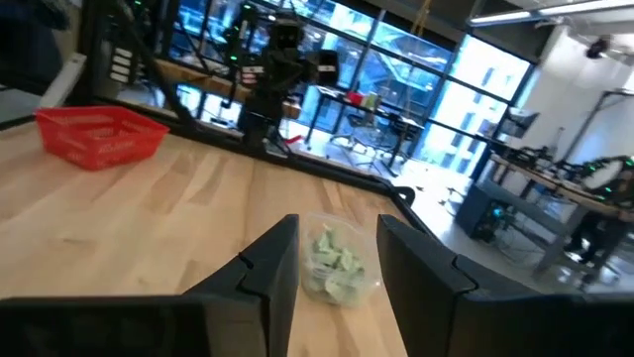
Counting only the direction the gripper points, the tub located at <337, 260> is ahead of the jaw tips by 243mm.
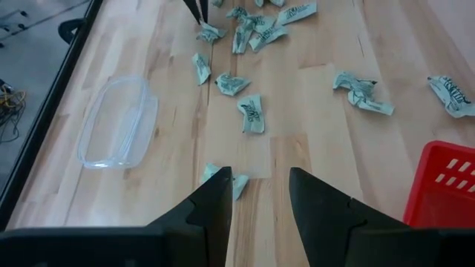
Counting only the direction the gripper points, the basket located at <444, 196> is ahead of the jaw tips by 82mm.
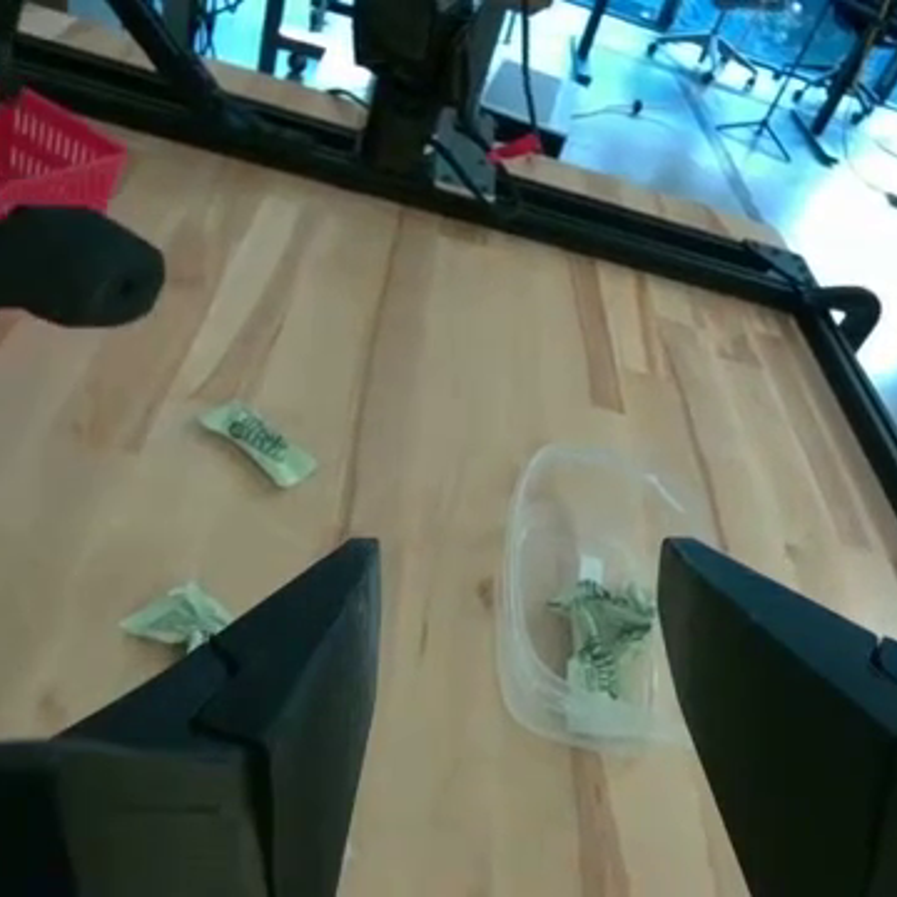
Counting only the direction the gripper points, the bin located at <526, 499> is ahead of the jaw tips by 297mm.
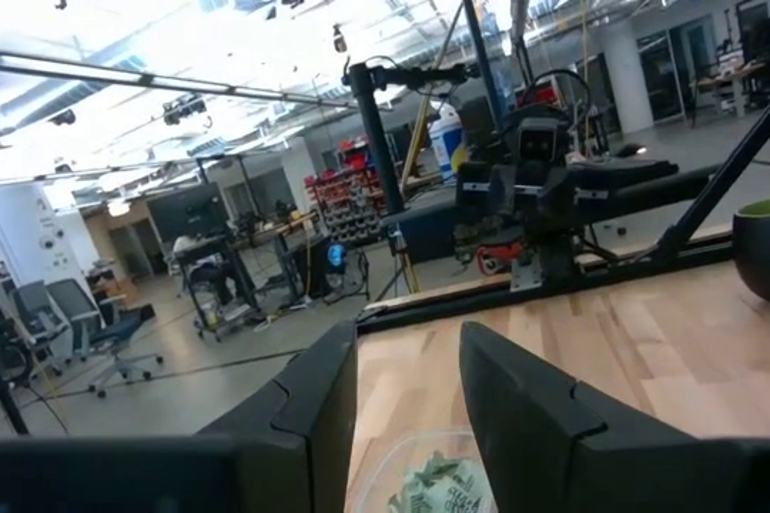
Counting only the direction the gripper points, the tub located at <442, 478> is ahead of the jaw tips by 184mm.
